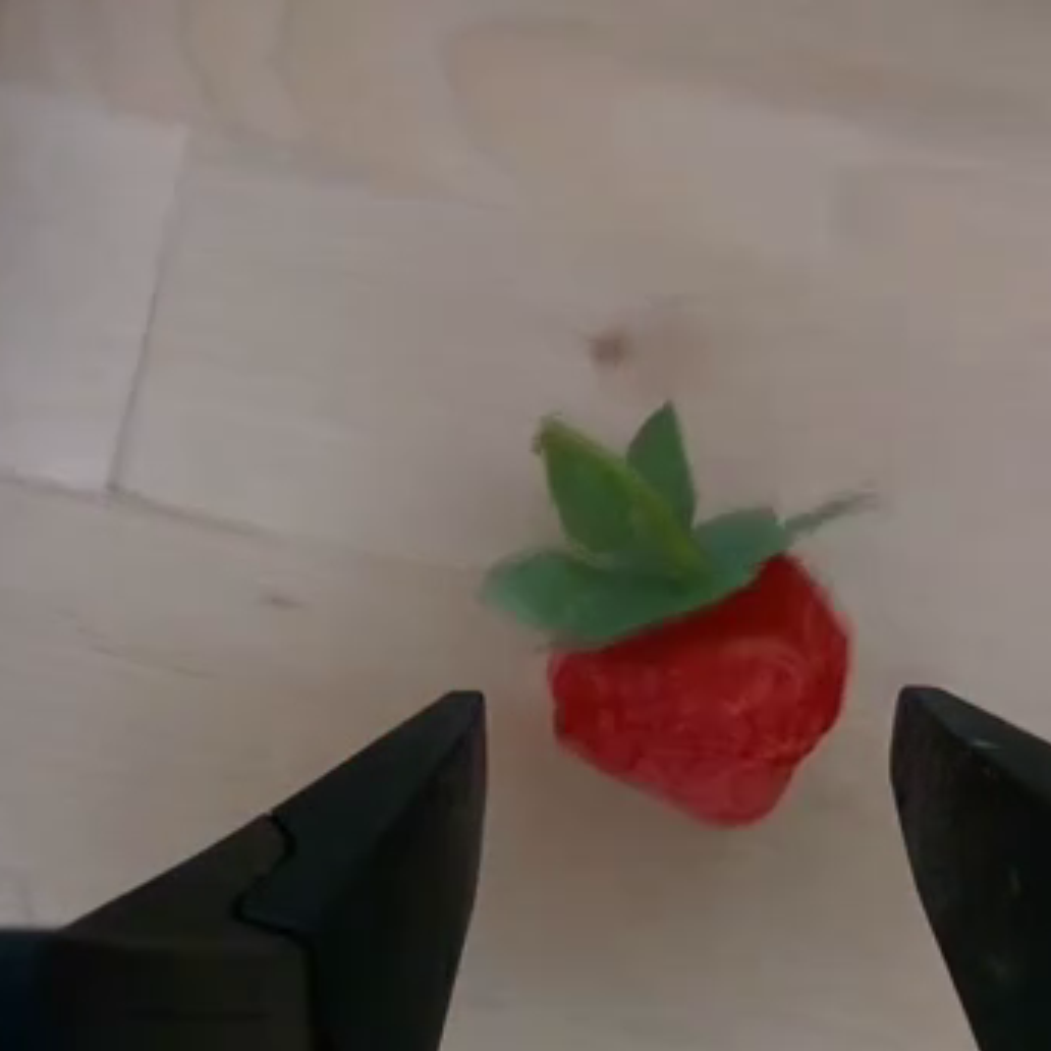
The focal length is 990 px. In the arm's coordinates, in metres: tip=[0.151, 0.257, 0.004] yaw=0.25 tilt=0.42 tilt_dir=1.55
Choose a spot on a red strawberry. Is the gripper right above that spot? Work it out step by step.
Red strawberry: at (698, 707)
Spot straight below the gripper: (665, 731)
Error right in the picture: about 0.001 m
Error up in the picture: about 0.004 m
Picture right, in the arm's axes = (cos(yaw), sin(yaw)) = (cos(0.25), sin(0.25)) = (0.969, 0.247)
Picture up, in the arm's axes = (-sin(yaw), cos(yaw)) = (-0.247, 0.969)
Move = error right * picture right + error up * picture up = 0.001 * (0.969, 0.247) + 0.004 * (-0.247, 0.969) = (0.000, 0.004) m
Target = tip + move = (0.151, 0.257) + (0.000, 0.004) = (0.151, 0.261) m
Distance to move = sqrt(0.000^2 + 0.004^2) = 0.004 m
Lined up (within 0.02 m)? 0.004 < 0.02, so yes
